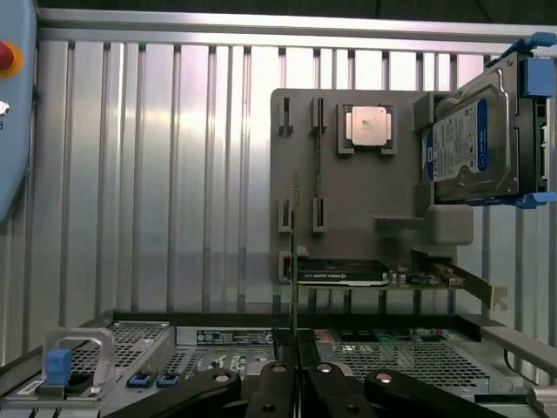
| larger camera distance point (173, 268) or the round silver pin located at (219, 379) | point (173, 268) |
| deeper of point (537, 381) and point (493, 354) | point (493, 354) |
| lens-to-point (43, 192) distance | 379 millimetres |
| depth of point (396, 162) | 382 millimetres |
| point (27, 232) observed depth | 378 millimetres |
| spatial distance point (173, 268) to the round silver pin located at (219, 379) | 299 millimetres |
